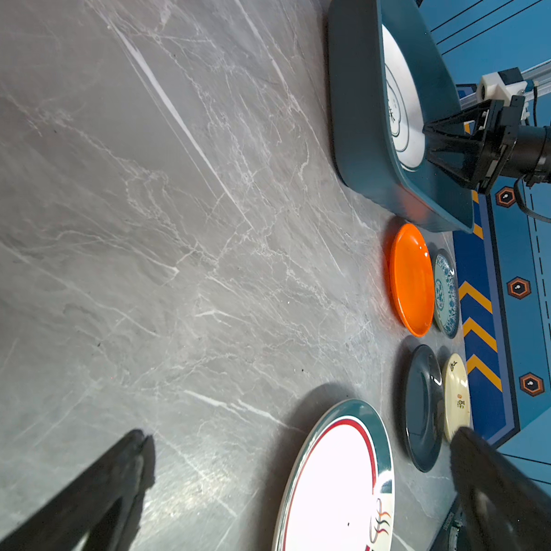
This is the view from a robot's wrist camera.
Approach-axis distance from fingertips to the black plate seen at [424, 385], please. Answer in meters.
0.270 meters along the approach axis.

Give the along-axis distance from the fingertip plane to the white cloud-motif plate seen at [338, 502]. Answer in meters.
0.099 meters along the approach axis.

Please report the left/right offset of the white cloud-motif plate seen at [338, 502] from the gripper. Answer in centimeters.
Best guess: 3.5 centimeters to the right.

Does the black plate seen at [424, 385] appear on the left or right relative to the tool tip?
Right for the black plate seen at [424, 385].

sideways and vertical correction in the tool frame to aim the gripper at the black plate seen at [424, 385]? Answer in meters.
Go 0.184 meters to the right and 0.255 meters down.

